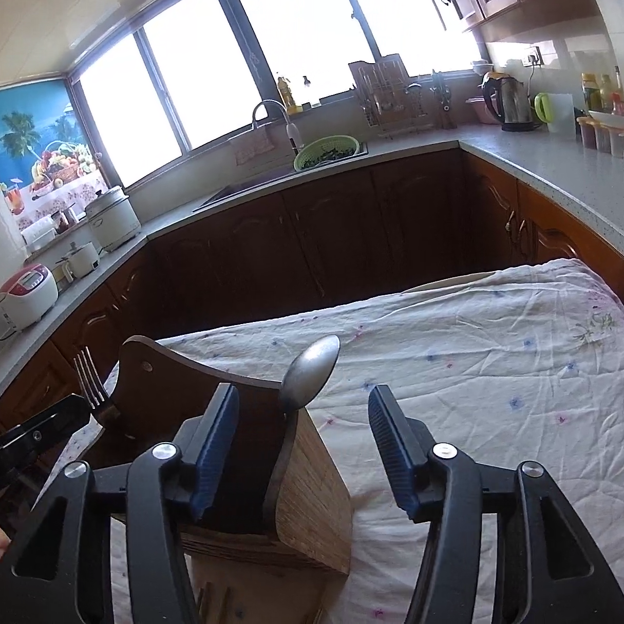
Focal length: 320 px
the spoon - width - 1.5 cm
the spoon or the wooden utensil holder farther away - the wooden utensil holder
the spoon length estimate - 3.6 cm
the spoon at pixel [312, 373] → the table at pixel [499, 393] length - 21.5 cm
